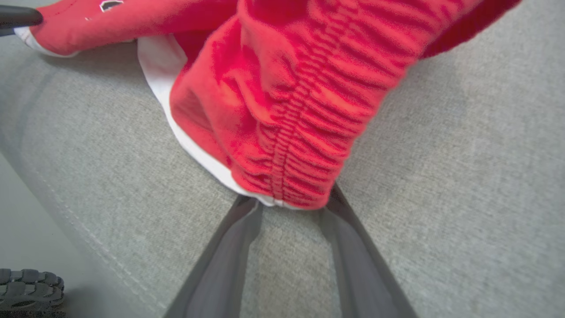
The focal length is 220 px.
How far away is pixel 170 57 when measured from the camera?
12.8 cm

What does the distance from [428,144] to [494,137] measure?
2.8cm

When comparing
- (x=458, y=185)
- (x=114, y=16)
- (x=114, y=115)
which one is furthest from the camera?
(x=114, y=115)

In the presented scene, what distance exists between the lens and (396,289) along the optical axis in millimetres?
56

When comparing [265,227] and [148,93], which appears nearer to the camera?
[265,227]

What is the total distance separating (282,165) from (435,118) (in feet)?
0.251

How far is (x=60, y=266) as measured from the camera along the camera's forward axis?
0.120m

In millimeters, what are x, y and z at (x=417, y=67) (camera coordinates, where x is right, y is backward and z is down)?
(69, -109, -46)

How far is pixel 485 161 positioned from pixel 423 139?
0.025 meters

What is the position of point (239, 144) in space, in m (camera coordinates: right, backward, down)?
(-0.014, -0.075, -0.005)

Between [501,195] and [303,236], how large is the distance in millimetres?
76

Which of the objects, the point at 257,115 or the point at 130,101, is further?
the point at 130,101

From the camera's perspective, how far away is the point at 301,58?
0.053 m

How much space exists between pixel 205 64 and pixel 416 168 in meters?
0.089

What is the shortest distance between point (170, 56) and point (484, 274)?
178 mm

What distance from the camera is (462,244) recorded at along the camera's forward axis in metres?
0.075

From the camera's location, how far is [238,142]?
75 millimetres

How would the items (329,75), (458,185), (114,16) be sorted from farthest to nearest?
(114,16) > (458,185) > (329,75)

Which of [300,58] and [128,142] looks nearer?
[300,58]

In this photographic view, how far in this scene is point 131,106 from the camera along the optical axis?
13.0cm

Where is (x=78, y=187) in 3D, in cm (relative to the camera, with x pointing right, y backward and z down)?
(-12.0, -12.4, 1.7)

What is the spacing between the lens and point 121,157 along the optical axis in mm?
119

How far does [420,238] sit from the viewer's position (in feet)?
0.255
